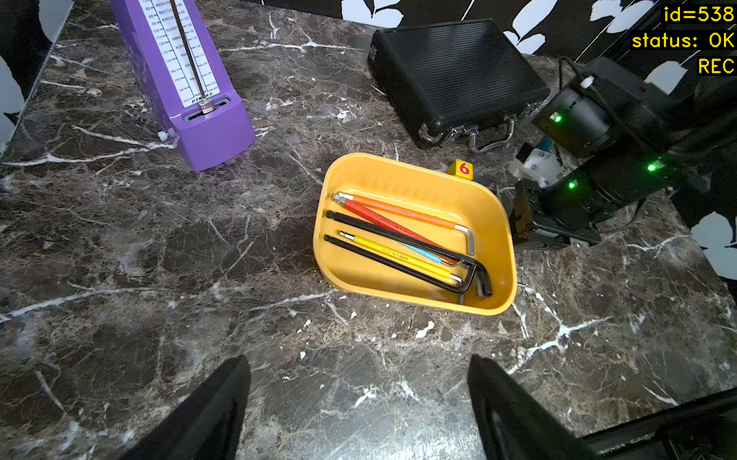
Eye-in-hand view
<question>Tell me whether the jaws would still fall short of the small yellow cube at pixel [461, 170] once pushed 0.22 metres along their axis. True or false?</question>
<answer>true</answer>
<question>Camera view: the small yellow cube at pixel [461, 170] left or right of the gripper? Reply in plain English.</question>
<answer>To bring the tool in line with the small yellow cube at pixel [461, 170], nudge it right.</answer>
